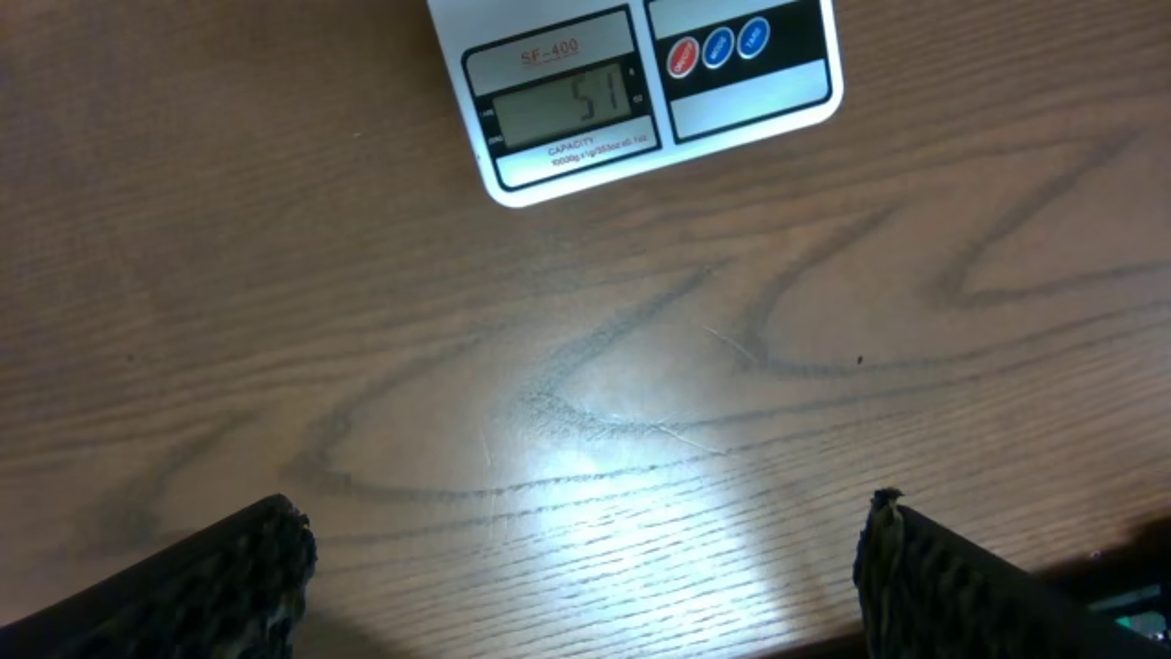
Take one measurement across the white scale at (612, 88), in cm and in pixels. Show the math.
Real size ≈ 15.3 cm
Opposite edges: (460, 103), (838, 103)
Size in pixels = 838 - 460 = 378 px
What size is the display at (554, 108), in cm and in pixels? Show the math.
Real size ≈ 5.1 cm
Opposite edges: (501, 124), (625, 88)
Size in pixels = √((625 - 501)² + (124 - 88)²) = 129 px
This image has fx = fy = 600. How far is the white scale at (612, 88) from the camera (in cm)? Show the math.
Distance from the camera = focal length · real size / size in pixels = 600 · 15.3 / 378 = 24.3 cm
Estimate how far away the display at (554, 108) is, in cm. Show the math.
Distance from the camera = focal length · real size / size in pixels = 600 · 5.1 / 129 = 23.7 cm
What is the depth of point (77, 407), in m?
0.264
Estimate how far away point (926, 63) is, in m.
0.255
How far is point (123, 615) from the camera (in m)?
0.062
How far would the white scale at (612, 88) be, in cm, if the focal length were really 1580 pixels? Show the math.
Distance from the camera = focal length · real size / size in pixels = 1580 · 15.3 / 378 = 64.0 cm
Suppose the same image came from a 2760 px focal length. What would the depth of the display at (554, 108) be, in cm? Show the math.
Distance from the camera = focal length · real size / size in pixels = 2760 · 5.1 / 129 = 109.1 cm
